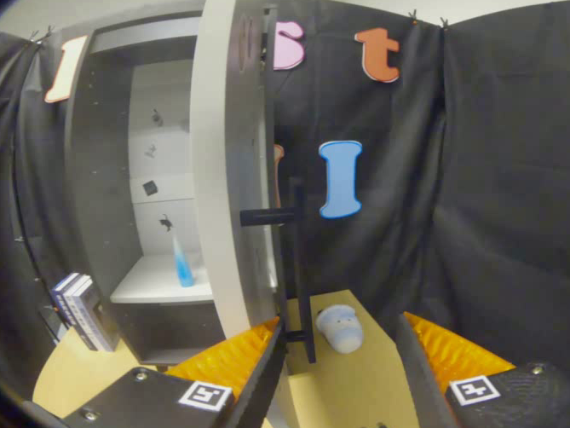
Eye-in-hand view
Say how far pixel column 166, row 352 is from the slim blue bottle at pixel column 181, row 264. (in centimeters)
31

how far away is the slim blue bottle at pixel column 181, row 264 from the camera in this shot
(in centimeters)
58

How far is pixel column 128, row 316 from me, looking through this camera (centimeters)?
56

